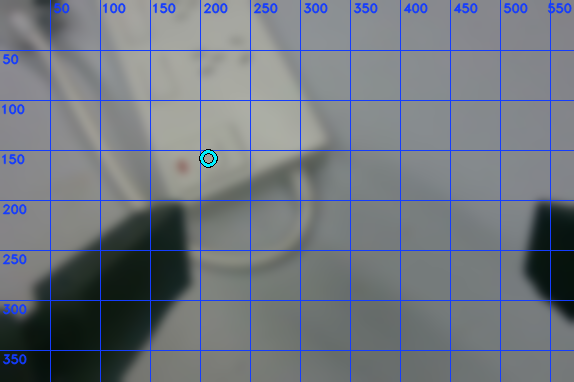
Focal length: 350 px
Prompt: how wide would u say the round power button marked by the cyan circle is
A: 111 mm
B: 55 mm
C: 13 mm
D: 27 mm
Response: C

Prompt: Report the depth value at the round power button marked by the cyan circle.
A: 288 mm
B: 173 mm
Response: B

